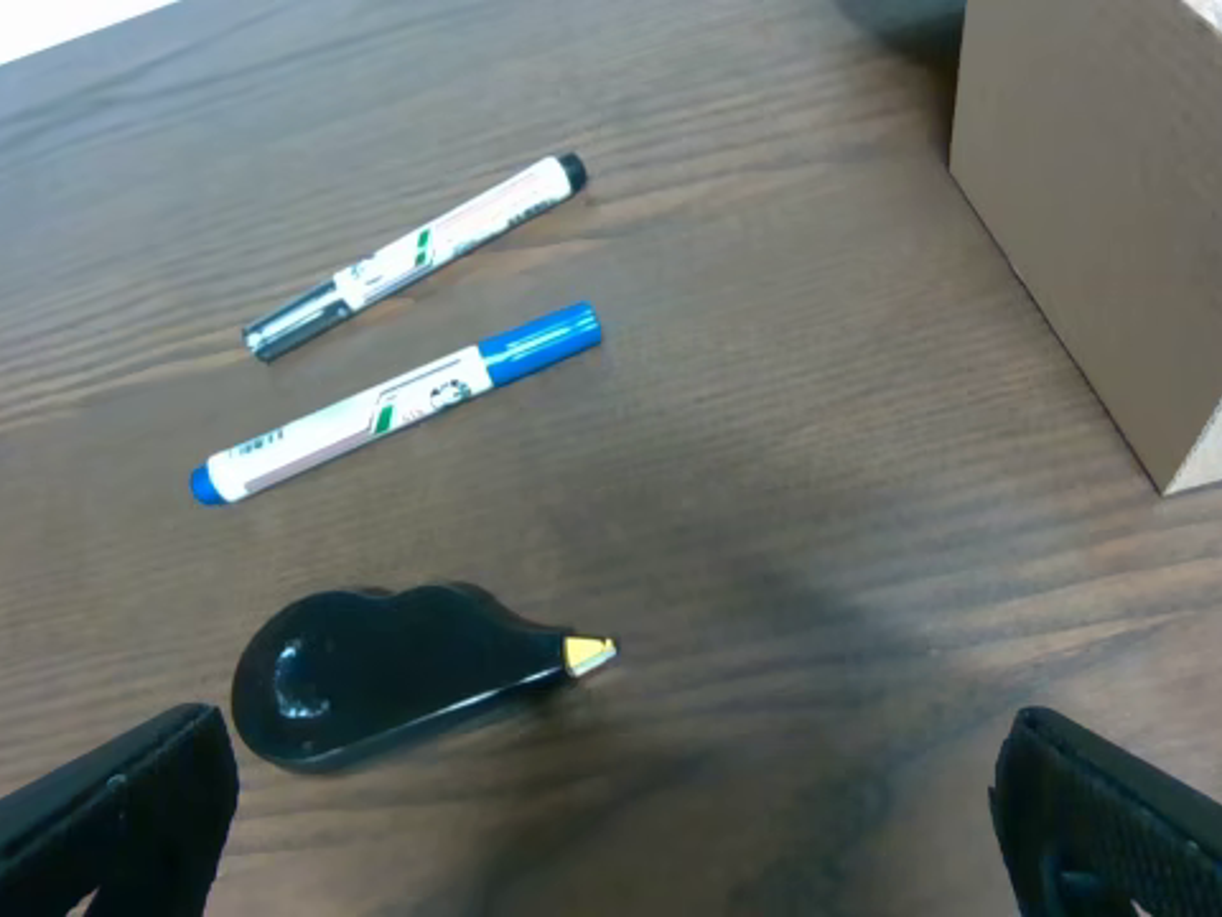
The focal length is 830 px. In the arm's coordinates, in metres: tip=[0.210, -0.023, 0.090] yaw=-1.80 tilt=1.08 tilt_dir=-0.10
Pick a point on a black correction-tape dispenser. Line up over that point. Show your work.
Black correction-tape dispenser: at (372, 666)
Going straight down, the gripper lands at: (708, 883)
Error right in the picture ~ -0.079 m
Error up in the picture ~ 0.048 m
Picture right, in the arm's axes = (cos(yaw), sin(yaw)) = (cos(-1.80), sin(-1.80)) = (-0.227, -0.974)
Picture up, in the arm's axes = (-sin(yaw), cos(yaw)) = (0.974, -0.227)
Move = error right * picture right + error up * picture up = -0.079 * (-0.227, -0.974) + 0.048 * (0.974, -0.227) = (0.065, 0.066) m
New position = tip + move = (0.210, -0.023) + (0.065, 0.066) = (0.275, 0.043) m
Length of the move = sqrt(0.065**2 + 0.066**2) = 0.093 m
Lined up to begin with (within 0.02 m)? 0.093 >= 0.02, so no
